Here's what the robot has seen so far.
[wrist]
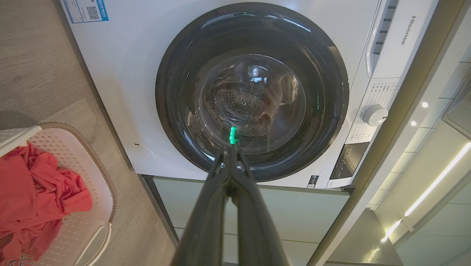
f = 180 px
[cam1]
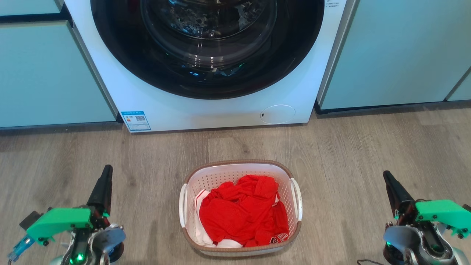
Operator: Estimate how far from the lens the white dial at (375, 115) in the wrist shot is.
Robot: 42.9 cm, roughly.
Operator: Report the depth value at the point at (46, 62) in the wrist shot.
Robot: It's roughly 40.7 cm from the lens.
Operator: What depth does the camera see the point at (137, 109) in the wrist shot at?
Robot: That's 53.3 cm.
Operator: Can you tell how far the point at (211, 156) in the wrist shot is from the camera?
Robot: The depth is 55.2 cm.
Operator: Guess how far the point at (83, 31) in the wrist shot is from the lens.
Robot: Its depth is about 42.9 cm.
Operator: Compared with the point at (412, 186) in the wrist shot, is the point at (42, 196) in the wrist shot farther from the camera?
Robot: nope
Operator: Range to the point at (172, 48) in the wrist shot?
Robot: The depth is 39.1 cm.
